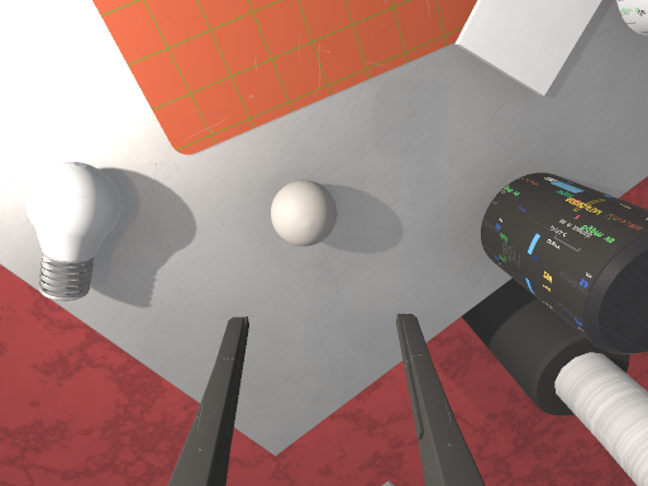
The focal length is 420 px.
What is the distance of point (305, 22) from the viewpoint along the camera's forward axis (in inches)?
9.15

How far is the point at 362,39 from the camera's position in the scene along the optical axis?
0.24m

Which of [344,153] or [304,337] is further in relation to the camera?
[304,337]

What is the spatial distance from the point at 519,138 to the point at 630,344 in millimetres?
140

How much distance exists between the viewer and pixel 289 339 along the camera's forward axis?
314 millimetres

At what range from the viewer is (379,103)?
0.26 m

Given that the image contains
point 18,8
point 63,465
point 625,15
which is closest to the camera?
point 18,8

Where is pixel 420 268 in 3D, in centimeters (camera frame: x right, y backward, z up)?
(7.1, -30.9, -1.9)

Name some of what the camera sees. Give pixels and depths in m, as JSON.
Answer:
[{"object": "can", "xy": [575, 256], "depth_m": 0.218}, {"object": "bulb", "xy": [71, 224], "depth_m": 0.212}, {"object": "ball", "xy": [304, 213], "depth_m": 0.236}, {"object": "tile", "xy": [525, 37], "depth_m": 0.251}]

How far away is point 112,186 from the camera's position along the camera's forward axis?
227 millimetres

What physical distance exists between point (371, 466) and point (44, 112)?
1.63m

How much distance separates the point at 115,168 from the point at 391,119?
16.7 cm

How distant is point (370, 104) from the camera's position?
0.842 feet

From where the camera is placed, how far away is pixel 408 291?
1.035ft

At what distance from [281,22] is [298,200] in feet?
0.32

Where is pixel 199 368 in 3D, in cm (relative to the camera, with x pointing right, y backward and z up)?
(-9.1, -31.0, -9.2)

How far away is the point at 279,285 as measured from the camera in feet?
0.97

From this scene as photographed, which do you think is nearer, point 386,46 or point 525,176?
point 386,46
